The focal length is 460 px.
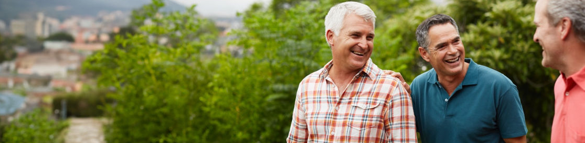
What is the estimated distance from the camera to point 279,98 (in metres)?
3.85

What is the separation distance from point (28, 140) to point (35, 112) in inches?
59.6

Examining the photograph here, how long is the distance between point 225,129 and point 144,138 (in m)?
1.28

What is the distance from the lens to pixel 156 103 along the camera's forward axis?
468 cm

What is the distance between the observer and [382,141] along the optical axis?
5.89ft

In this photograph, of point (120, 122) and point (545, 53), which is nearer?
point (545, 53)

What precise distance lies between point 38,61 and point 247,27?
17513 mm

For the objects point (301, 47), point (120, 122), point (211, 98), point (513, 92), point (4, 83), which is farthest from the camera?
point (4, 83)

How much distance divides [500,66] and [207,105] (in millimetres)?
3321

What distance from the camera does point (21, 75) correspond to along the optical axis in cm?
1703

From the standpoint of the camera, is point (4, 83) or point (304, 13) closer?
point (304, 13)

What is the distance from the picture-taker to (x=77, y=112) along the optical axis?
15.5 meters

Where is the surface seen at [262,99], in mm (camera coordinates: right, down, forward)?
(-261, 243, 3911)

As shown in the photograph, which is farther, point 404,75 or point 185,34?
point 185,34

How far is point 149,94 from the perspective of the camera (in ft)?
15.8

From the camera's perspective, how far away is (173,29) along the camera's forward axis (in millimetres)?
4853

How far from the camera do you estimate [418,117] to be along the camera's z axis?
193cm

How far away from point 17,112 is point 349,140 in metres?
10.6

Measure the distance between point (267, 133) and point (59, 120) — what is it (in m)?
10.2

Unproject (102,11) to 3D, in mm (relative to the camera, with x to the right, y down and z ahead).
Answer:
(-8911, -2798, 21370)

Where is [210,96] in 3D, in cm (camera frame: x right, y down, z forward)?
(-78, 24, 433)

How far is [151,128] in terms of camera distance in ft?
15.5

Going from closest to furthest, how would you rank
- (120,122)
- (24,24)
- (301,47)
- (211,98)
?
1. (301,47)
2. (211,98)
3. (120,122)
4. (24,24)
